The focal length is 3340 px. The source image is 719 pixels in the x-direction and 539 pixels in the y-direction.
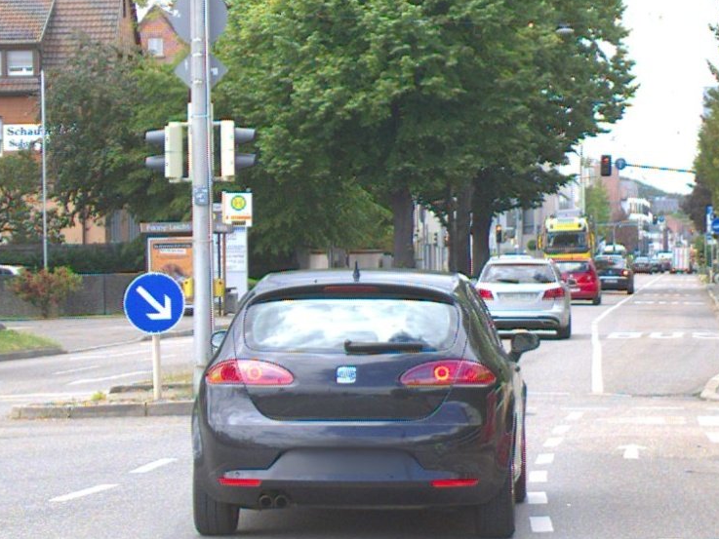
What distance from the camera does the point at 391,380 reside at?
55.5 feet

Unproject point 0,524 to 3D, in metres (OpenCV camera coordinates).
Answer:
(-1.99, 1.41, 18.52)

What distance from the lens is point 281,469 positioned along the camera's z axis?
17.0m

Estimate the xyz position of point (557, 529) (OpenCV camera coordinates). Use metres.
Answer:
(1.10, 1.44, 18.59)

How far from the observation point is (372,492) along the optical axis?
1682 cm

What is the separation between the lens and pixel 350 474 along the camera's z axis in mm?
16672

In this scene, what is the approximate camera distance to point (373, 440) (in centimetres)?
1681

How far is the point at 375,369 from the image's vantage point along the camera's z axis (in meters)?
17.0

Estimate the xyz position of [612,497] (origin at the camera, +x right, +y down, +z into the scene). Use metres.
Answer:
(1.58, 1.42, 20.90)

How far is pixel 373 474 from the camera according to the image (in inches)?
656

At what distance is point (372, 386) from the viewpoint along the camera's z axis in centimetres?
1693

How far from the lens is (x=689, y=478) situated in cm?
2264
